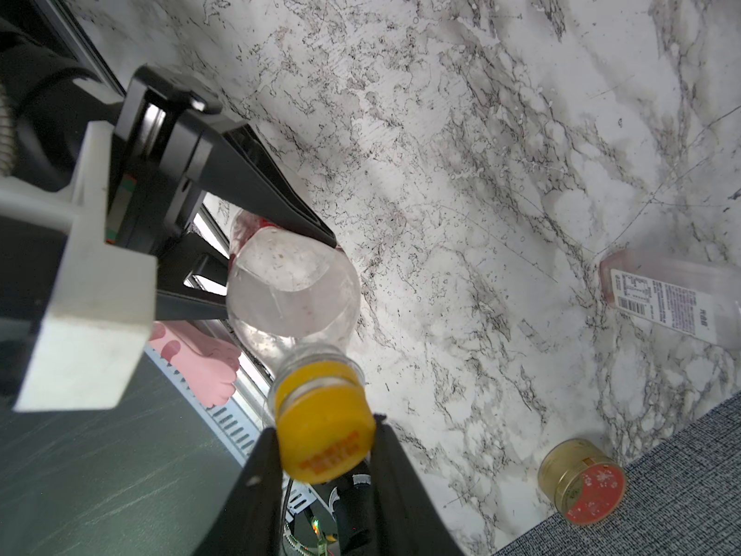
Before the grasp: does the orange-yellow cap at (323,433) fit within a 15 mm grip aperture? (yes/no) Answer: No
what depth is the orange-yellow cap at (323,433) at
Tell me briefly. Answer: The orange-yellow cap at (323,433) sits about 78 mm away.
